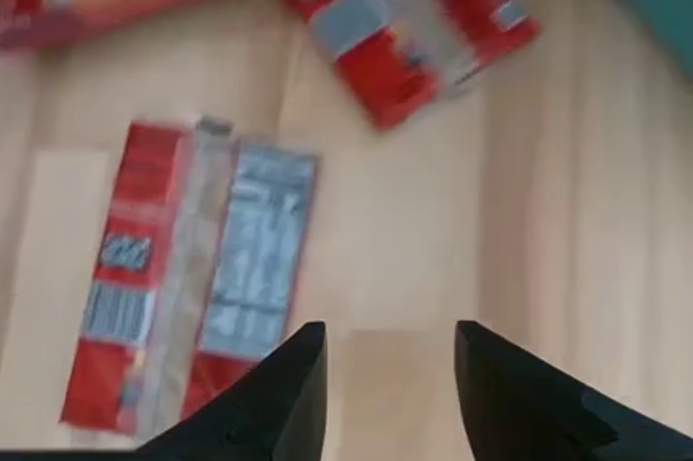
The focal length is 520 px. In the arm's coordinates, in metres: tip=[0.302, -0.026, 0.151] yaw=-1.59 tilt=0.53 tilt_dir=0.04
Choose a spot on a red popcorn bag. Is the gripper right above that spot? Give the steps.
Red popcorn bag: pixel (61, 2)
Where the gripper would land: (378, 341)
Offset right in the picture ≈ -0.164 m
Offset up in the picture ≈ 0.175 m
Picture right, in the arm's axes = (cos(yaw), sin(yaw)) = (cos(-1.59), sin(-1.59)) = (-0.019, -1.000)
Picture up, in the arm's axes = (-sin(yaw), cos(yaw)) = (1.000, -0.019)
Move = offset right × picture right + offset up × picture up = -0.164 × (-0.019, -1.000) + 0.175 × (1.000, -0.019) = (0.178, 0.161) m
Goal = tip + move = (0.302, -0.026) + (0.178, 0.161) = (0.480, 0.135) m
Length of the move = √(0.178² + 0.161²) = 0.240 m
Lined up (within 0.02 m)? 0.240 ≥ 0.02, so no
